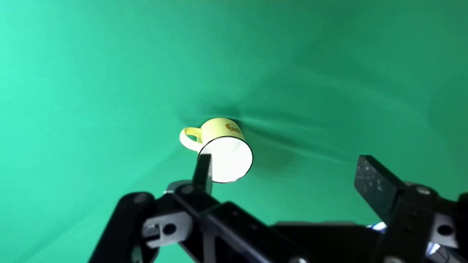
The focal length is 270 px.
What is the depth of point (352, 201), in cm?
68.5
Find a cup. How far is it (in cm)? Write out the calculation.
Pixel: (225, 144)
Edge pixels: (202, 124), (244, 175)
Span in pixels = sqrt((244 - 202)^2 + (175 - 124)^2) = 66 px
True span: about 11.7 cm
Depth = focal length * true span / span in pixels = 270 * 11.7 / 66 = 47.9 cm
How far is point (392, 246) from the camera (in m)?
0.075
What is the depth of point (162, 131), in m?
0.494
